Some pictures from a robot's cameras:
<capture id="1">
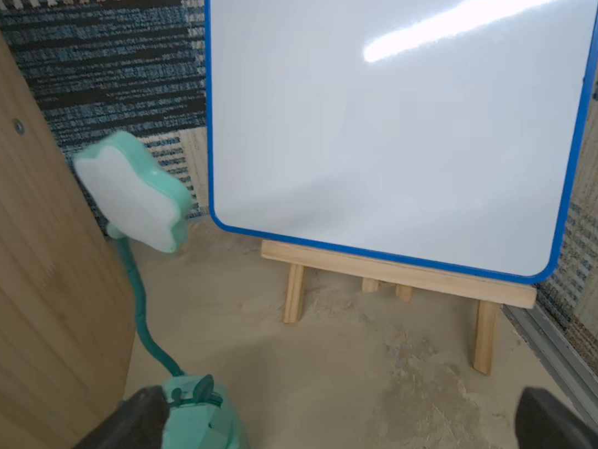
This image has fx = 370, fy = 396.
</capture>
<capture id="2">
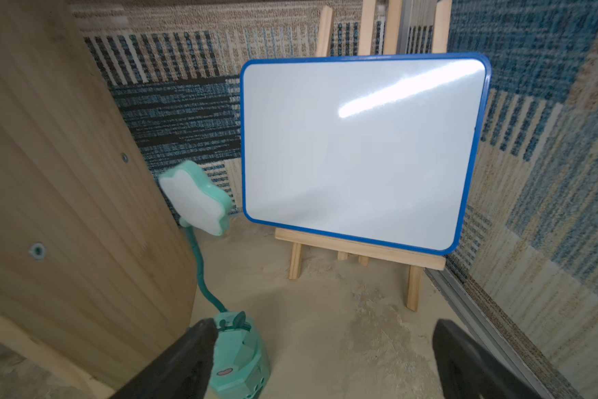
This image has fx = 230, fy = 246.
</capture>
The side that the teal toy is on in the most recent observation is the left.
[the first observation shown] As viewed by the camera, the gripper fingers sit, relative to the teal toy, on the right.
